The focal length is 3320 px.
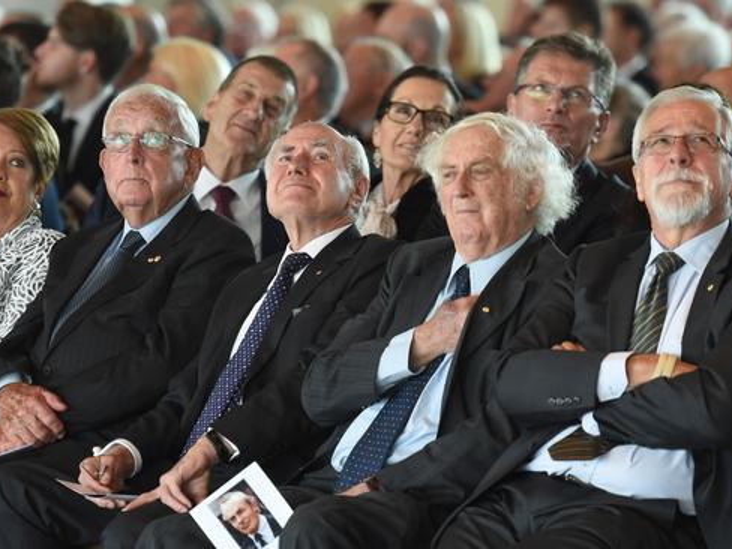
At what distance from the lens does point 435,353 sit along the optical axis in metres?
8.09

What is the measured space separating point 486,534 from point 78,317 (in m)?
2.56

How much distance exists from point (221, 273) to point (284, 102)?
2612mm

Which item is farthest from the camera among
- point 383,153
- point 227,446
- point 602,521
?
point 383,153

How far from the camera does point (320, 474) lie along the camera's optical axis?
8610mm

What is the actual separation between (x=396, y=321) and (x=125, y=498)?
0.89 meters

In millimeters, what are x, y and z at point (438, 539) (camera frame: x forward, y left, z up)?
(7550, -165, -602)

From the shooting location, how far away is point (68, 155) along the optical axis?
14.8 m

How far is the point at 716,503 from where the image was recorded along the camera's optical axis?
23.0ft

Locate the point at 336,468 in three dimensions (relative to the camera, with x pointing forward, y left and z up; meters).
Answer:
(8.52, 0.07, -0.50)

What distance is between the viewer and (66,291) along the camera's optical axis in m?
9.84

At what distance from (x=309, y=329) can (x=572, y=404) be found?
1.89 meters

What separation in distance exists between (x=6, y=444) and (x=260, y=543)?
176 centimetres

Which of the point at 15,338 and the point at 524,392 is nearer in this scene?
the point at 524,392

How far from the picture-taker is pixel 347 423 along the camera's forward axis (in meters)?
8.64

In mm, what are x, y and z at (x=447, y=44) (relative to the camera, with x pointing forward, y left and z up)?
(19030, -468, 1319)

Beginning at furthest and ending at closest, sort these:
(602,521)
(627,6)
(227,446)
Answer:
(627,6)
(227,446)
(602,521)

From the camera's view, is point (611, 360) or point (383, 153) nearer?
point (611, 360)

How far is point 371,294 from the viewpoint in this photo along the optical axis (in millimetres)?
9180

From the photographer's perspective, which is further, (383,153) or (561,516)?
(383,153)

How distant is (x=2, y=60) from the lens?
14.0 m

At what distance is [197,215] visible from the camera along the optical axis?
1000 centimetres

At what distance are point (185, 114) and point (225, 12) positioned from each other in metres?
16.8
